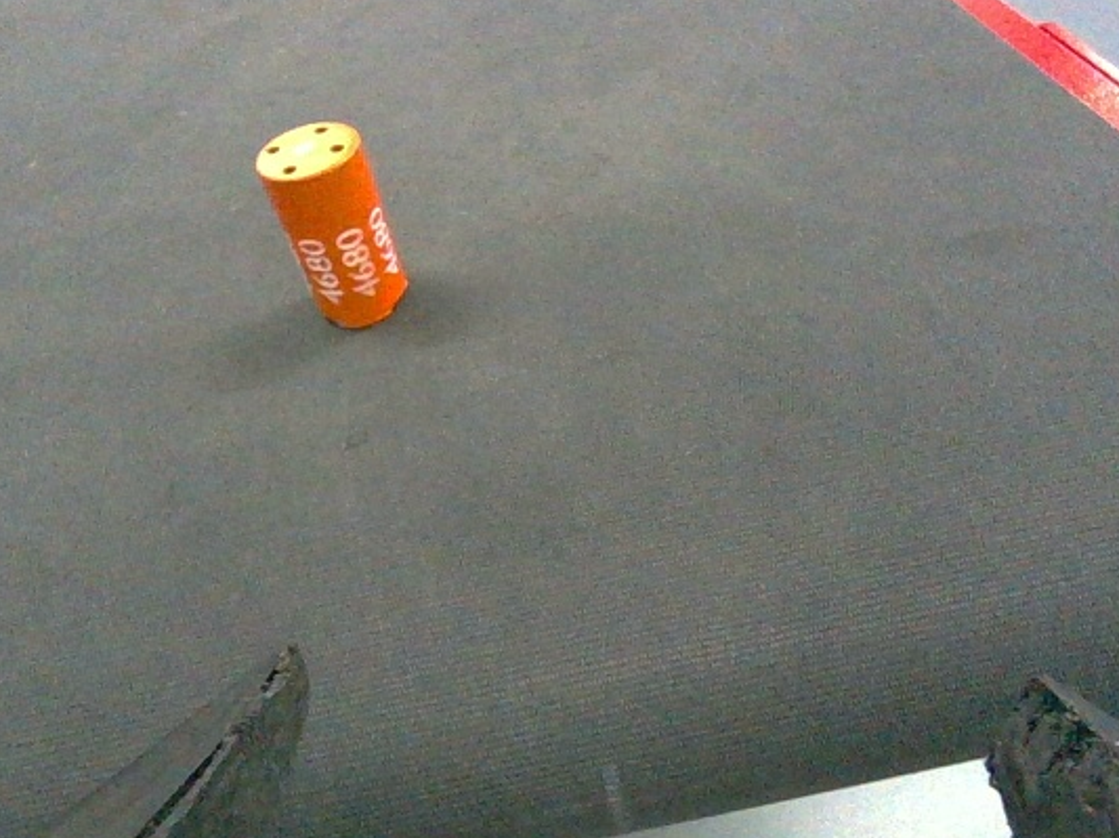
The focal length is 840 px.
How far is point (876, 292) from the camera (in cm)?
35.4
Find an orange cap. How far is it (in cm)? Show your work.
Position in the image: (313, 169)
Edge pixels: (297, 129), (379, 320)
Size in the image = √((379 - 297)² + (320 - 129)²) = 208 px
Actual size ≈ 8.5 cm
Distance = focal length · actual size / size in the image = 840 · 8.5 / 208 = 34.3 cm
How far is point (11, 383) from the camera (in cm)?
39.1
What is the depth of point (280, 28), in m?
0.63
